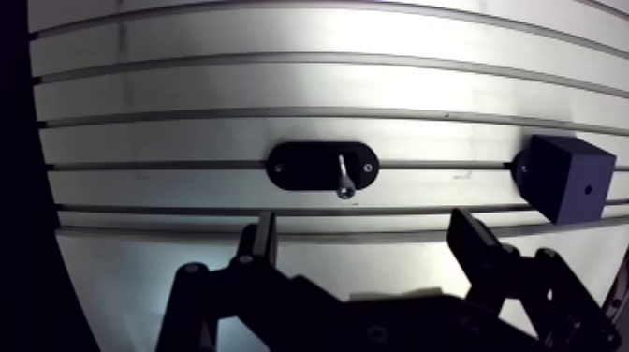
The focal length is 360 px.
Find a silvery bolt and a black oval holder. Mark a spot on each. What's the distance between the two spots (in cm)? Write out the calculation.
Silvery bolt: pixel (344, 178), depth ≈ 29.7 cm
Black oval holder: pixel (309, 167), depth ≈ 32.3 cm
Offset across the image ≈ 3.1 cm
Depth offset = 32.3 − 29.7 = 2.6 cm
Total distance = √(offset across the image² + depth offset²) = √(3.1² + 2.6²) = 4.0 cm
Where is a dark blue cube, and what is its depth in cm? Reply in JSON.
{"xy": [564, 178], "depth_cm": 27.6}
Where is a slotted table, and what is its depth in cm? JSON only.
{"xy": [280, 83], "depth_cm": 31.2}
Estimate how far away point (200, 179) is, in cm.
34.3
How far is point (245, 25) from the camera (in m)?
0.293
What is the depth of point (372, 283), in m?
0.379
